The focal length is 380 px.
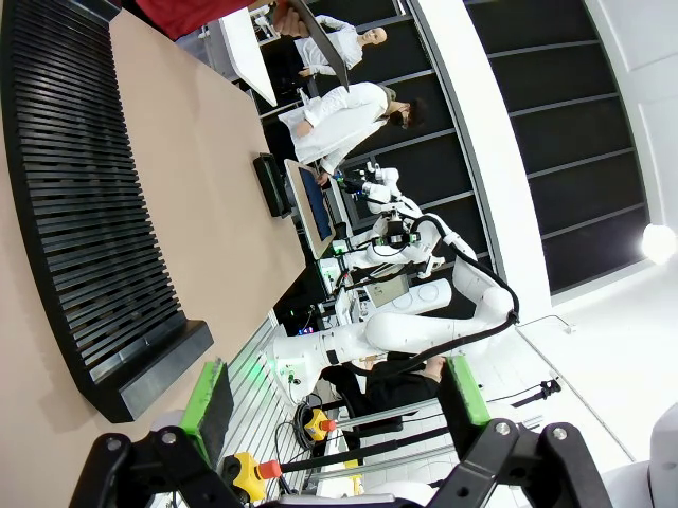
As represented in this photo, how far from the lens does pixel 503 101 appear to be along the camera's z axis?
442.9 cm

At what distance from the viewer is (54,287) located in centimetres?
23.7

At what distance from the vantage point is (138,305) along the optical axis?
335 mm

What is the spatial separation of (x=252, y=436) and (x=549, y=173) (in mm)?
5264

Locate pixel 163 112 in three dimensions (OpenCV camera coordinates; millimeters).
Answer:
(-278, -234, 536)

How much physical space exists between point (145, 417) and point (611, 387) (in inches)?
160.21

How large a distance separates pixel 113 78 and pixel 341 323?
2.009 metres

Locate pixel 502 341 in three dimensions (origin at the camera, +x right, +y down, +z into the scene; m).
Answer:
(2.262, 1.125, 4.891)

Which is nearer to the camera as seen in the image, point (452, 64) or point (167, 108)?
point (167, 108)

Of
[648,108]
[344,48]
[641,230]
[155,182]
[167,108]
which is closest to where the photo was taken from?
[155,182]

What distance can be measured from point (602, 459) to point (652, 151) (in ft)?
14.380

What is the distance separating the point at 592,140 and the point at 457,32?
97.86 inches

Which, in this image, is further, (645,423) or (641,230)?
(641,230)

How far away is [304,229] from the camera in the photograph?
2105 millimetres

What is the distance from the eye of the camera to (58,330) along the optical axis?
243mm

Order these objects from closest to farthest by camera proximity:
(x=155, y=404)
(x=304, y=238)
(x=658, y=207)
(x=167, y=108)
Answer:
(x=155, y=404)
(x=167, y=108)
(x=304, y=238)
(x=658, y=207)

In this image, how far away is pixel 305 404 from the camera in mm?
1186

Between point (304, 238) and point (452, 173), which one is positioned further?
point (452, 173)

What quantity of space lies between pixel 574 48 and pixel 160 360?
6.147 metres

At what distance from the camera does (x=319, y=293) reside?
2164 millimetres

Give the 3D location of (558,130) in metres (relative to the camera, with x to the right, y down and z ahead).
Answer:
(3.081, -1.809, 4.554)

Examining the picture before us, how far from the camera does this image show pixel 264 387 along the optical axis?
96.5 cm

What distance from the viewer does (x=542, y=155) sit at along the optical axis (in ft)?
15.304
